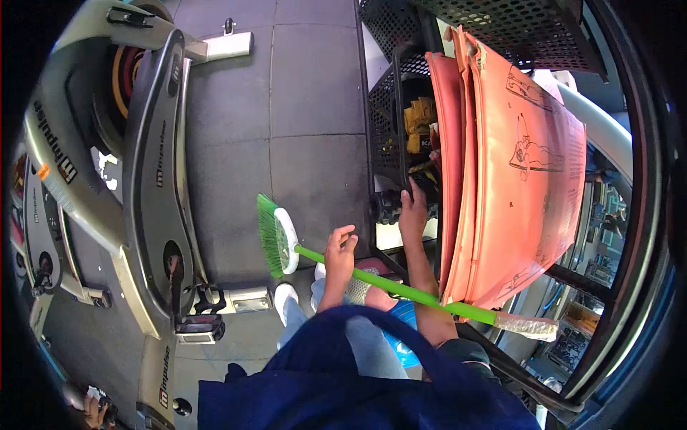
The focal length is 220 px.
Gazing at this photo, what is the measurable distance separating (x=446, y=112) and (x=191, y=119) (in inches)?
32.96

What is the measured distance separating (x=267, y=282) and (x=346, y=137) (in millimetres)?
647

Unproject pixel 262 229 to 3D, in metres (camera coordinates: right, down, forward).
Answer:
(-0.306, 0.055, 0.758)

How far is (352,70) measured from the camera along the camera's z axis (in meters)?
0.736

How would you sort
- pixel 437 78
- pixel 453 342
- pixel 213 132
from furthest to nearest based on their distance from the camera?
pixel 213 132 > pixel 453 342 > pixel 437 78

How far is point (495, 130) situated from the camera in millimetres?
222

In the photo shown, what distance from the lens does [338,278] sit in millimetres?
390

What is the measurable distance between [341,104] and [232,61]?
47.1 cm

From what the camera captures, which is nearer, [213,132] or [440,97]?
[440,97]

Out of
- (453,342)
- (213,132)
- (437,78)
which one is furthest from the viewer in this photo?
(213,132)

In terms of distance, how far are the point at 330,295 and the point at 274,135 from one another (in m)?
0.596

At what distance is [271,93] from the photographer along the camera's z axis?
27.04 inches

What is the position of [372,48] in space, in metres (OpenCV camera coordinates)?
(0.098, -0.641, 0.674)

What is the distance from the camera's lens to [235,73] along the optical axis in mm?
618

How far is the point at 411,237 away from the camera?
44.7cm

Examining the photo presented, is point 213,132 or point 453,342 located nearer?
point 453,342

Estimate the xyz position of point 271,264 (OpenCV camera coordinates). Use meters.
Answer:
(-0.283, 0.187, 0.781)

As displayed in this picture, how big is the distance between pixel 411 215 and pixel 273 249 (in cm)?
54.8

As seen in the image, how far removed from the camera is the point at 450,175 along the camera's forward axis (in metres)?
0.280

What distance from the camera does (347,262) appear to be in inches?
16.10

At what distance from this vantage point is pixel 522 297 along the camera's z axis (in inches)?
42.39

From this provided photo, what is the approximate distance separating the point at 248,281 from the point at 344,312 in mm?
637
